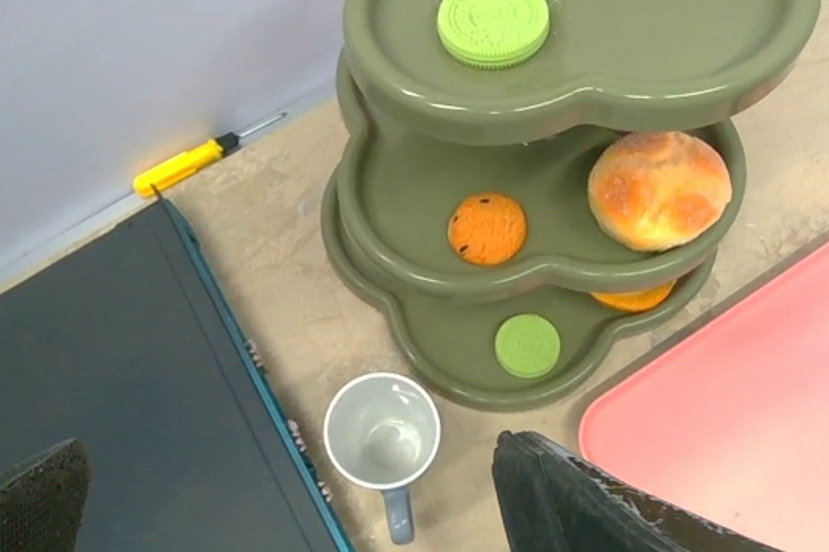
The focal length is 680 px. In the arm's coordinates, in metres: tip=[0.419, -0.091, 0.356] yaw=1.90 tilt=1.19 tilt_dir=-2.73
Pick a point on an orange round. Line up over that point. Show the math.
Orange round: at (488, 223)
Where the gripper would land: (412, 535)
Gap right in the image ≈ 0.054 m
Gap up in the image ≈ 0.154 m
Image right, in the arm's axes = (cos(yaw), sin(yaw)) = (cos(1.90), sin(1.90)) = (-0.323, 0.946)
Image up, in the arm's axes = (-sin(yaw), cos(yaw)) = (-0.946, -0.323)
Move = gap right × image right + gap up × image up = 0.054 × (-0.323, 0.946) + 0.154 × (-0.946, -0.323) = (-0.163, 0.001) m
New position = tip + move = (0.419, -0.091) + (-0.163, 0.001) = (0.256, -0.090) m
Distance to move = √((-0.163)² + 0.001²) = 0.163 m
Already lined up (within 0.02 m)? 0.163 ≥ 0.02, so no
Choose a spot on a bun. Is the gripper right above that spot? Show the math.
Bun: at (660, 184)
Where the gripper would land: (412, 535)
Gap right in the image ≈ 0.135 m
Gap up in the image ≈ 0.155 m
Image right, in the arm's axes = (cos(yaw), sin(yaw)) = (cos(1.90), sin(1.90)) = (-0.323, 0.946)
Image up, in the arm's axes = (-sin(yaw), cos(yaw)) = (-0.946, -0.323)
Move = gap right × image right + gap up × image up = 0.135 × (-0.323, 0.946) + 0.155 × (-0.946, -0.323) = (-0.190, 0.078) m
New position = tip + move = (0.419, -0.091) + (-0.190, 0.078) = (0.229, -0.013) m
Distance to move = √((-0.190)² + 0.078²) = 0.205 m
Lined up (within 0.02 m)? 0.205 ≥ 0.02, so no
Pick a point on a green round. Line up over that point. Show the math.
Green round: at (492, 7)
Where the gripper would land: (412, 535)
Gap right in the image ≈ 0.056 m
Gap up in the image ≈ 0.189 m
Image right, in the arm's axes = (cos(yaw), sin(yaw)) = (cos(1.90), sin(1.90)) = (-0.323, 0.946)
Image up, in the arm's axes = (-sin(yaw), cos(yaw)) = (-0.946, -0.323)
Move = gap right × image right + gap up × image up = 0.056 × (-0.323, 0.946) + 0.189 × (-0.946, -0.323) = (-0.197, -0.008) m
New position = tip + move = (0.419, -0.091) + (-0.197, -0.008) = (0.222, -0.099) m
Distance to move = √((-0.197)² + (-0.008)²) = 0.197 m
Already lined up (within 0.02 m)? 0.197 ≥ 0.02, so no
